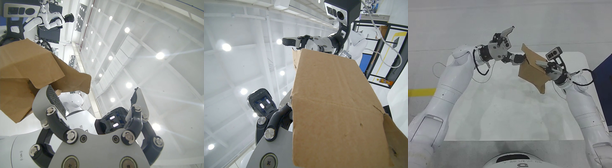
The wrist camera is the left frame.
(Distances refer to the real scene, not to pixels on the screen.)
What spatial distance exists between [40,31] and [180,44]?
266.59 inches

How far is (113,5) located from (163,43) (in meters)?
3.63

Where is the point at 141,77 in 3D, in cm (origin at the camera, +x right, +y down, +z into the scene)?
(213.4, -45.0, 376.3)

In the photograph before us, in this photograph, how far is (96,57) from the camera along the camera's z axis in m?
5.71

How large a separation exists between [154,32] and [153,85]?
224.8 cm

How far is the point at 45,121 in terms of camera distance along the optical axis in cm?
7.5

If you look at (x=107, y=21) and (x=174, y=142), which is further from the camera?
(x=107, y=21)

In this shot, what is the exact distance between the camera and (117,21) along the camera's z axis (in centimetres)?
403.8

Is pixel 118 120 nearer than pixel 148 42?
Yes

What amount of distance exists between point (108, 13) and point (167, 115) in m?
6.27

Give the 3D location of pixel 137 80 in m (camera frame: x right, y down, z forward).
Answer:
(2.022, -0.280, 3.961)

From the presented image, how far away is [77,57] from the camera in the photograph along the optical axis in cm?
688.6

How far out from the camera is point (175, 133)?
2578mm

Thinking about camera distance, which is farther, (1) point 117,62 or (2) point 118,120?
(1) point 117,62

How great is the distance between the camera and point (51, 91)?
96mm

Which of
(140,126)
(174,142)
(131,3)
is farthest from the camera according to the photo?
(131,3)

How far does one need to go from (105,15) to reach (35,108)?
250.86 inches

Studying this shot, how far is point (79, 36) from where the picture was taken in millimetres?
6968

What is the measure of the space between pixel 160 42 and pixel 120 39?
202.5 cm

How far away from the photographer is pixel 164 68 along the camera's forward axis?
309.1 centimetres

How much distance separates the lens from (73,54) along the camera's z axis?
23.158 feet

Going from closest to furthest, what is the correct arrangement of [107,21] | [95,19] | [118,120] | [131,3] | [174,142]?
[118,120] → [174,142] → [131,3] → [107,21] → [95,19]

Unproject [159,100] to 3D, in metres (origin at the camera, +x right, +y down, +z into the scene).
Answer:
(2.695, 0.641, 3.292)
